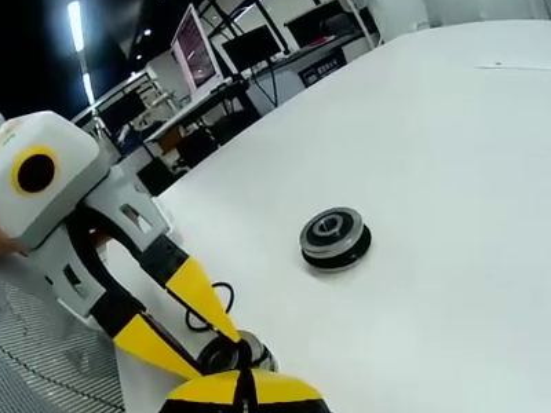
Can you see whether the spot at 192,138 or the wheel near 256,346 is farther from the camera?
spot at 192,138
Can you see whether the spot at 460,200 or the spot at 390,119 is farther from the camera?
spot at 390,119
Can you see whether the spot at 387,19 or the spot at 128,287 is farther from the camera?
spot at 387,19
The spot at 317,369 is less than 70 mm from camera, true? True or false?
False
